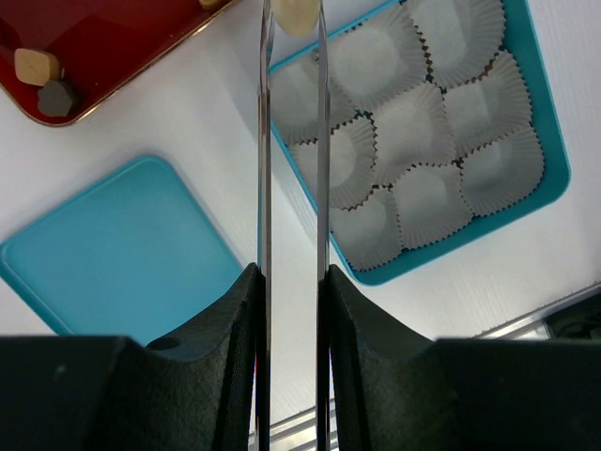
The camera sees the red tray at (113, 38) at a depth of 276 mm.
The teal lid at (113, 254) is at a depth of 334 mm.
In this image, the depth of the teal box at (554, 178) is roughly 287 mm.
Measured from the camera, the surface at (138, 134) is 302 mm away.
The segment joining the teal box at (554, 178) and the red tray at (113, 38) has a length of 357 mm.
distance from the surface at (149, 85) to the teal lid at (113, 254) is roughly 152 mm
